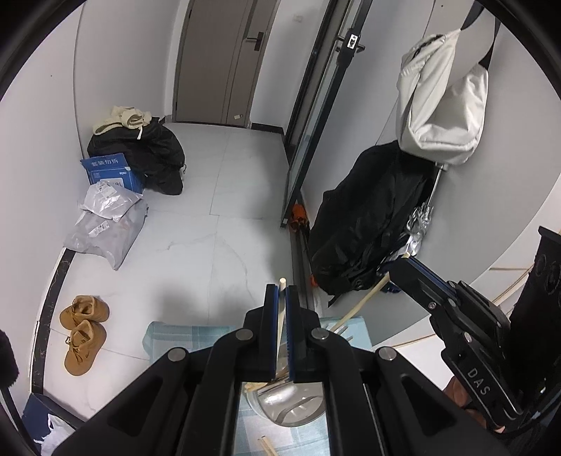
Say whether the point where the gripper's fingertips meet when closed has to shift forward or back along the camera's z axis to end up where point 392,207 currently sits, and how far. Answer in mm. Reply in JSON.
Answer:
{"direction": "forward", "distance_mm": 251}

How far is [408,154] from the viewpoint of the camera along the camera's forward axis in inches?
14.80

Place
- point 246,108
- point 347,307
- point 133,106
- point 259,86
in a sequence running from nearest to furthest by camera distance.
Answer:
1. point 347,307
2. point 133,106
3. point 259,86
4. point 246,108

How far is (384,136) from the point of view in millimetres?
557

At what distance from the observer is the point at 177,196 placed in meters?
1.169

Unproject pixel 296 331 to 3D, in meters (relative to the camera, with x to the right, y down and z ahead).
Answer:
(0.006, 0.035, 0.078)

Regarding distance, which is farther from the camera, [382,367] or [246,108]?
[246,108]

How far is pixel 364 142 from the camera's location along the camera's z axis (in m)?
0.680

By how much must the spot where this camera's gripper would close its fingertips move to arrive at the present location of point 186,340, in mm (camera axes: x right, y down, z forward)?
(-168, 146, 200)

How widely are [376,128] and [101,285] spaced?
1.243 m

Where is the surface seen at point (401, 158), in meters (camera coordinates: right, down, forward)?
(0.253, -0.170, 0.376)

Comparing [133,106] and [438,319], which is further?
[133,106]

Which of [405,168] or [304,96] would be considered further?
[304,96]

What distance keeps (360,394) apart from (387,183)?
0.414 meters

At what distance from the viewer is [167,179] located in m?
1.049

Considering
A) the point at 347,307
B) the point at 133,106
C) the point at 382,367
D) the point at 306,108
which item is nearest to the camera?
the point at 382,367

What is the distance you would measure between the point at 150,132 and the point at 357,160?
972 mm

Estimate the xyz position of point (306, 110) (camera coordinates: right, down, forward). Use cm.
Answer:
(21.9, -107.8, 157.6)

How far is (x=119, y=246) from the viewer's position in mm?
754

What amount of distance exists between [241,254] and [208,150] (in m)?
1.072

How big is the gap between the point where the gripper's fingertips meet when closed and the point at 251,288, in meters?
0.810

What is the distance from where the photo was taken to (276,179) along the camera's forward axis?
5.002ft

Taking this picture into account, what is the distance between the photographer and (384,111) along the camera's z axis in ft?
1.803

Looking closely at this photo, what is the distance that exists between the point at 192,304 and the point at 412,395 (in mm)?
869

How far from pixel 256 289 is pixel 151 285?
45.5 centimetres

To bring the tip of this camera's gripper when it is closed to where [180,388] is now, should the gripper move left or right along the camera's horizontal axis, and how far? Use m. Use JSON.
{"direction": "left", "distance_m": 0.032}

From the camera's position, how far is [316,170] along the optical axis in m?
1.121
